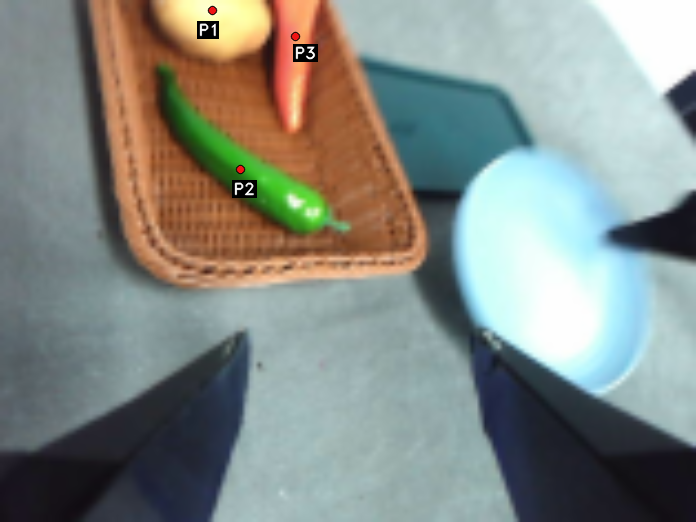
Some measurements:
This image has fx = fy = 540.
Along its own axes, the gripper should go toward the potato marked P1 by 100 mm left and 88 mm up.
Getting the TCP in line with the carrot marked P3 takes 51 mm left and 72 mm up.
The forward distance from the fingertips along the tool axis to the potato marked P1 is 280 mm.
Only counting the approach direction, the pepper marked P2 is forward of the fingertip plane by 223 mm.
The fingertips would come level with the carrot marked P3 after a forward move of 327 mm.
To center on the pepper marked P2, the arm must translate left.
